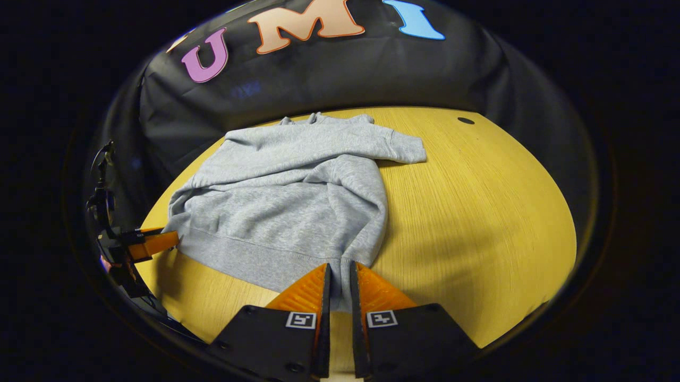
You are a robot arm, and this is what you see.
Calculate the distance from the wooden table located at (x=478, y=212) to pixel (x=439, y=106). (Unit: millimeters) That's roughly 530 mm.
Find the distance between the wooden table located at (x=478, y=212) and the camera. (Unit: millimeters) Close to 160 mm.
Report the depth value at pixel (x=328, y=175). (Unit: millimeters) Looks like 227 mm.
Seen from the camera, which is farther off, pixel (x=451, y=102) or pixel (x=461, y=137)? The more distant is pixel (x=451, y=102).
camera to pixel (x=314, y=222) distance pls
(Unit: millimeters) About 190 mm.
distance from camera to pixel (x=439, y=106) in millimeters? Maybe 465 mm.
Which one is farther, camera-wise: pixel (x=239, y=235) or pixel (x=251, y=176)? Pixel (x=251, y=176) is deeper.
